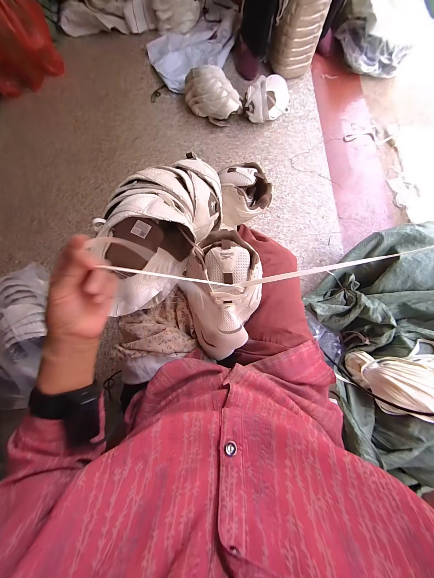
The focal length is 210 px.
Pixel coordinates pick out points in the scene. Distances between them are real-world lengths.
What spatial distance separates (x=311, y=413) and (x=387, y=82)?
4.805 ft

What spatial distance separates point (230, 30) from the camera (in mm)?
984

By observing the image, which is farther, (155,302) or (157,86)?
(157,86)

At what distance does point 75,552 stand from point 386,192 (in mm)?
1260

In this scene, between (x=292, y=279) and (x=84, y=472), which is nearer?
(x=84, y=472)

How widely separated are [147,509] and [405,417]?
66.3 cm

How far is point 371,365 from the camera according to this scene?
60.5cm

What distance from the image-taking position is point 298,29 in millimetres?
828

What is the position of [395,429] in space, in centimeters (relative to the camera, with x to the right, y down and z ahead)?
(46.5, 36.6, 53.8)

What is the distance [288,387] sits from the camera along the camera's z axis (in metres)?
0.367

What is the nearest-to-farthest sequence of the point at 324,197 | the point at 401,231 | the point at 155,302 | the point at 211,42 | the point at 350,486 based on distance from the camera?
1. the point at 350,486
2. the point at 155,302
3. the point at 401,231
4. the point at 324,197
5. the point at 211,42

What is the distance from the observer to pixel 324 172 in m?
0.897

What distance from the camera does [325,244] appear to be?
32.97 inches

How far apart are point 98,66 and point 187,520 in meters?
1.684

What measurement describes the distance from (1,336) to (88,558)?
71.6 cm

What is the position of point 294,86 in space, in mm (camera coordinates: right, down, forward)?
(368, -960, 982)

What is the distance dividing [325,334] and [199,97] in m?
1.066

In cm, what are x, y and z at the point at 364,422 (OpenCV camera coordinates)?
(39.7, 36.1, 55.7)

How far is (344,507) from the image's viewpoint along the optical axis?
17.9 centimetres

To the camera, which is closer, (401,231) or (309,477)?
(309,477)

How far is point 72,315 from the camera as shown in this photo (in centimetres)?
24.9

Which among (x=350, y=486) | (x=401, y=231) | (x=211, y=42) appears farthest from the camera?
(x=211, y=42)

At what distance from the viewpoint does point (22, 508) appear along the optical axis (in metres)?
0.197
